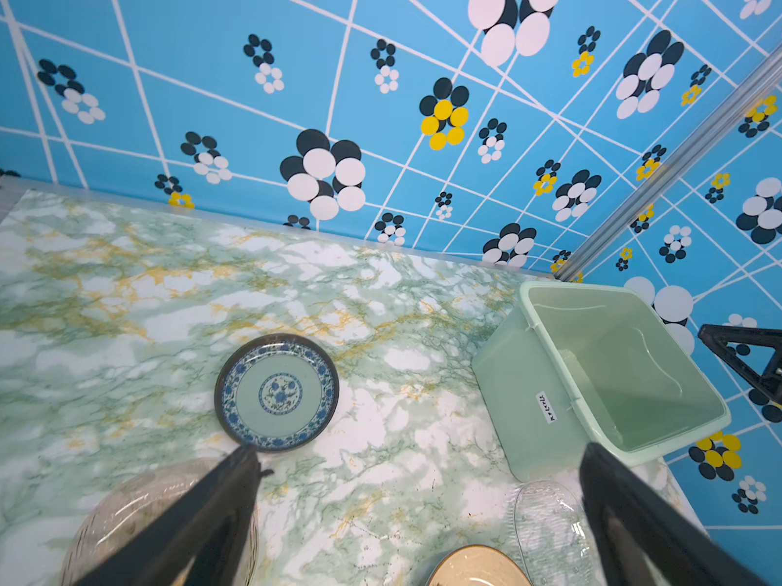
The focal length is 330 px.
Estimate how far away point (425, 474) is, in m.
0.459
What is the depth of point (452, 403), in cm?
55.0
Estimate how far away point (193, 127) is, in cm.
50.2
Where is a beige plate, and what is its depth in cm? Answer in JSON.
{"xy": [477, 564], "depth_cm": 40.3}
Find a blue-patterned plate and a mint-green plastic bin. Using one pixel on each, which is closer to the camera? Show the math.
Blue-patterned plate: at (278, 379), depth: about 44.9 cm
Mint-green plastic bin: at (584, 371), depth: about 74.1 cm
Depths: 44.9 < 74.1
Closer to the camera: blue-patterned plate
